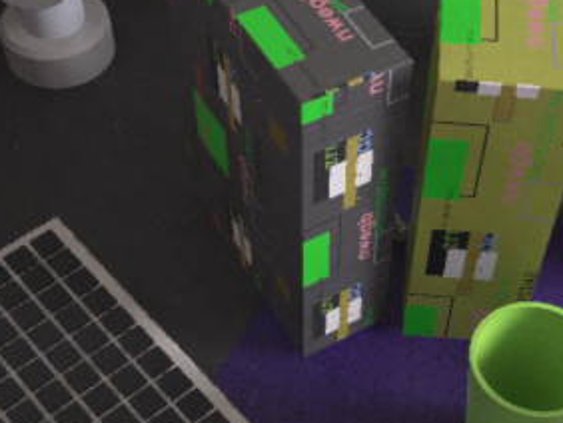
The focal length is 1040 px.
The photo places the surface at (102, 48) at a depth of 772 millimeters.
The depth of the surface at (296, 322) is 613 millimeters.
The range from the camera to the surface at (298, 88) is 469 millimeters.
The surface at (442, 362) has a depth from the camera of 627 millimeters.
The distance from the camera to the surface at (258, 278) comes out to 652 millimeters.
From the look of it, the surface at (536, 260) is 567 millimeters from the camera.
